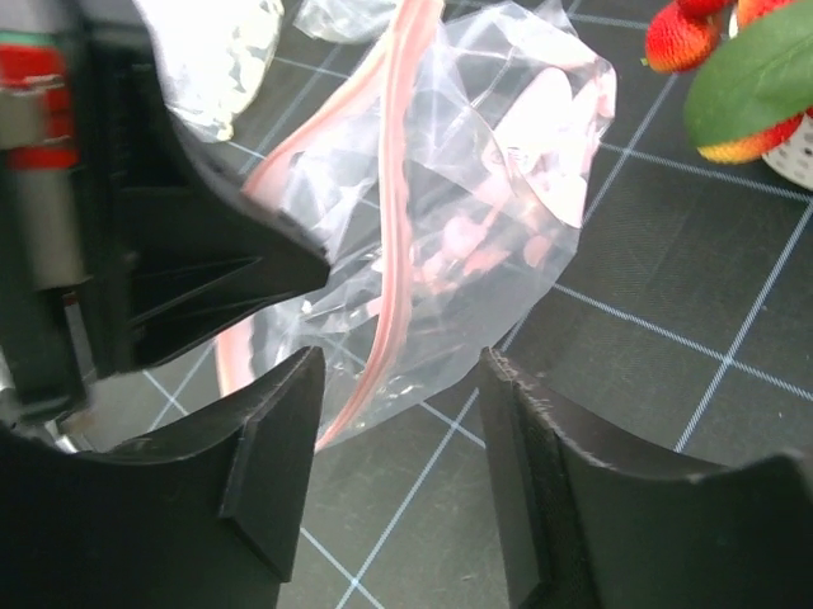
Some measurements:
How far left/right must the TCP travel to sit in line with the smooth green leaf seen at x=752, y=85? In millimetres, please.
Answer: right: 139 mm
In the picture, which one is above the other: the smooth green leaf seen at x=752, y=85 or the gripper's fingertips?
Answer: the smooth green leaf seen at x=752, y=85
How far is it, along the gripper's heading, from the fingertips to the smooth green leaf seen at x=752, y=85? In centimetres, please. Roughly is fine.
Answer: 11 cm
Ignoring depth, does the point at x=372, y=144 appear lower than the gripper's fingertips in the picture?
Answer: no
